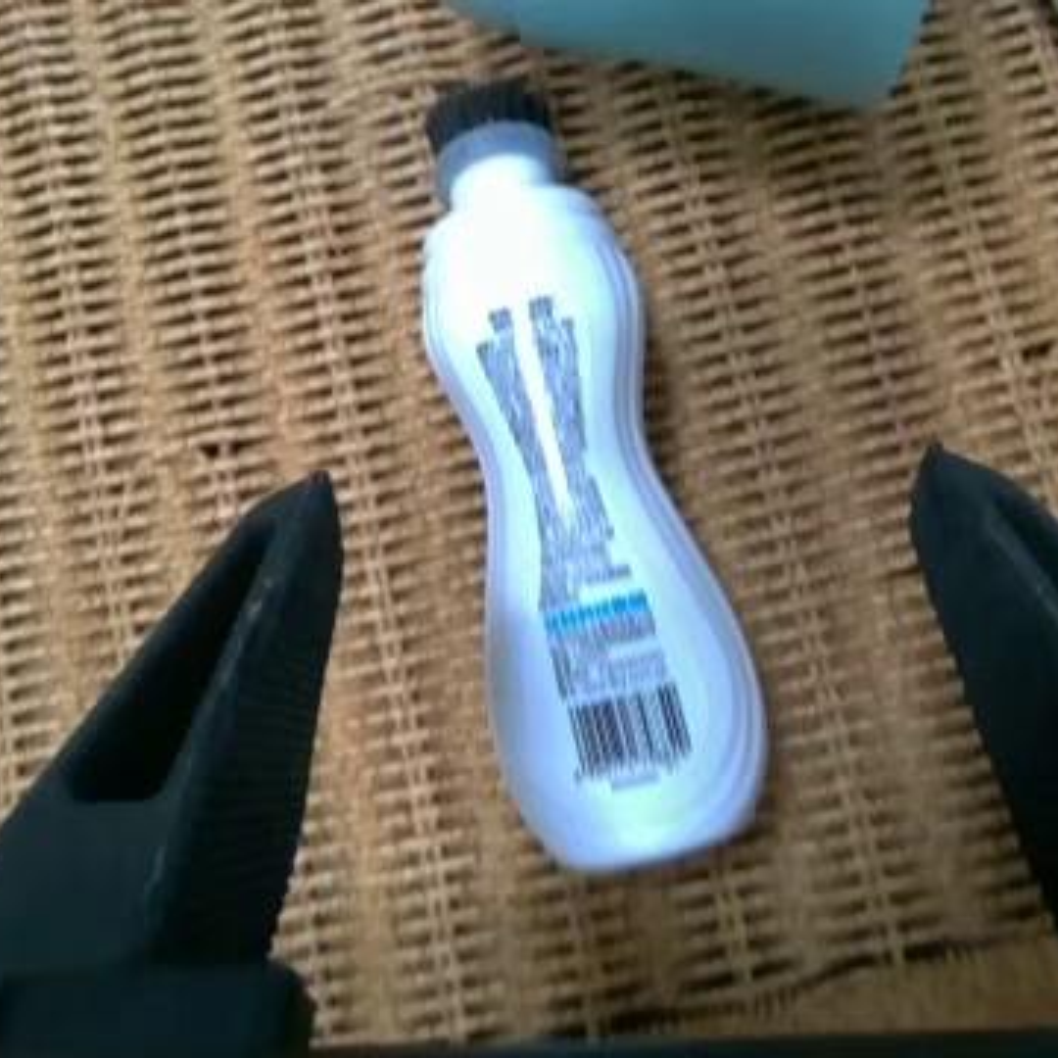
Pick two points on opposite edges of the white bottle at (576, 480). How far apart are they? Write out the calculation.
Actual span ≈ 15.0 cm
Endpoints: (492, 86), (658, 859)
Span in pixels = √((658 - 492)² + (859 - 86)²) = 791 px
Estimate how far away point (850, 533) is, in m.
0.200
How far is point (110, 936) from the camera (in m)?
0.063
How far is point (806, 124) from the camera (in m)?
0.211
